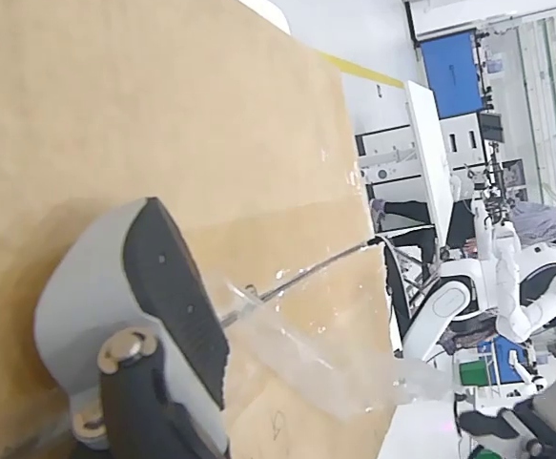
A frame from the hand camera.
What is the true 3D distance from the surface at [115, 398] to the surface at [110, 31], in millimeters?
94 millimeters
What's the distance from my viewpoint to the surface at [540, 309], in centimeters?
157.7 centimeters
